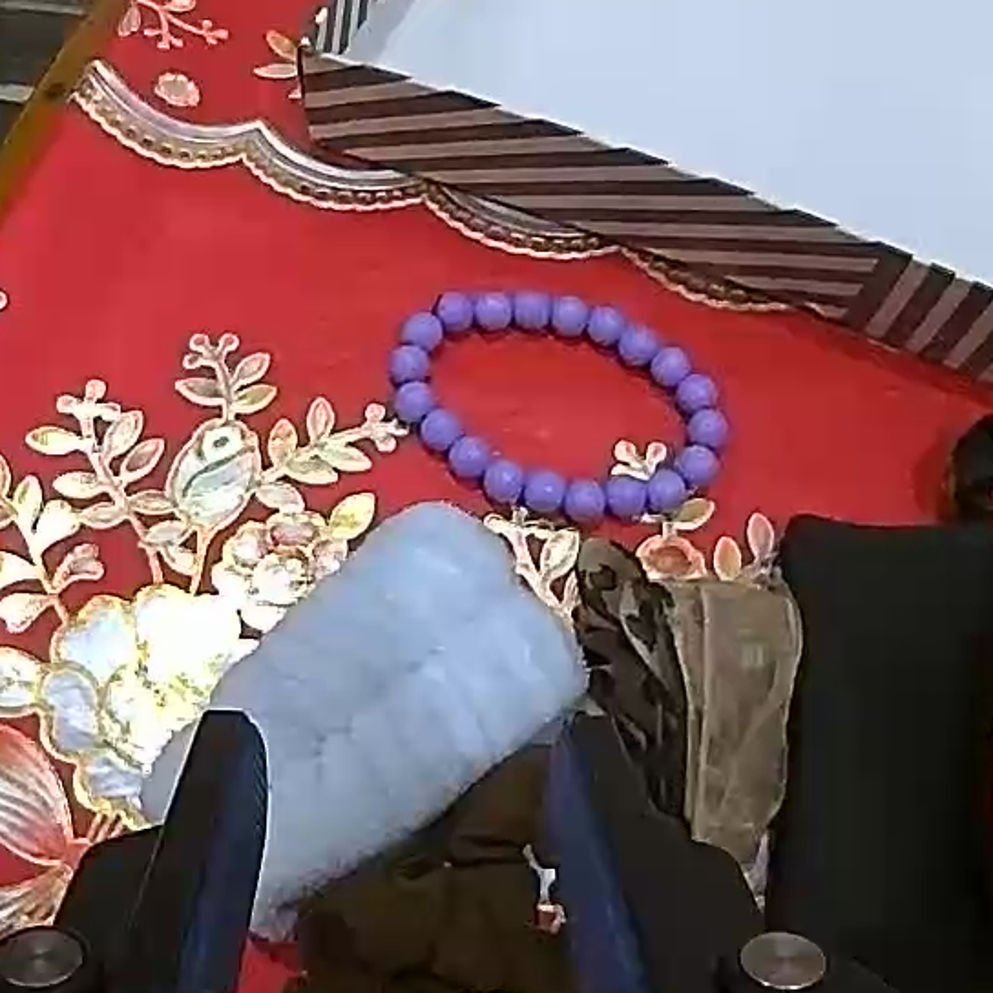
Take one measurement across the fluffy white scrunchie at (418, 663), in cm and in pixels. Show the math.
True span ~ 4.5 cm
Opposite edges: (287, 616), (438, 813)
Span in the image = sqrt((438 - 287)**2 + (813 - 616)**2) = 248 px
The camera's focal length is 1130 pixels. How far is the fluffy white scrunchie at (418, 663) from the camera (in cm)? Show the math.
Distance from the camera = focal length * true span / span in the image = 1130 * 4.5 / 248 = 20.5 cm
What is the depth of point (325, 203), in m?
0.283
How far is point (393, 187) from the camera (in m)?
0.285
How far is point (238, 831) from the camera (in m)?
0.104
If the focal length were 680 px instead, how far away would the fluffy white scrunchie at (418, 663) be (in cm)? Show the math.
Distance from the camera = focal length * true span / span in the image = 680 * 4.5 / 248 = 12.3 cm
